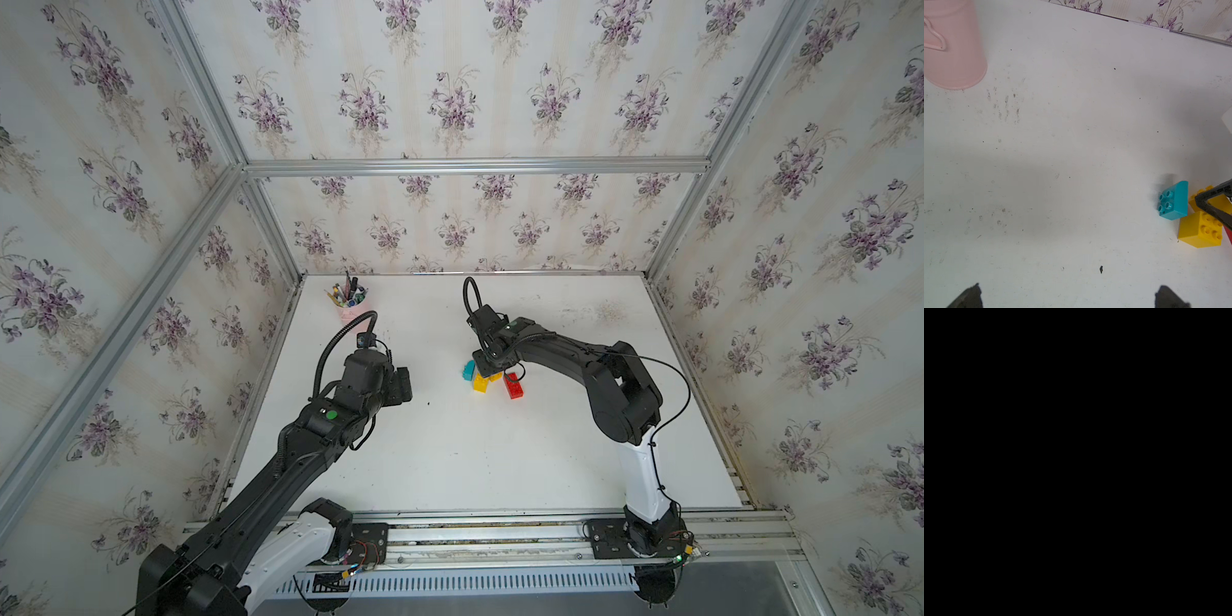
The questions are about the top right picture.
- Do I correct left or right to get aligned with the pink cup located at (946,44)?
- left
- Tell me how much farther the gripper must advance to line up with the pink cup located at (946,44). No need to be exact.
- 22 cm
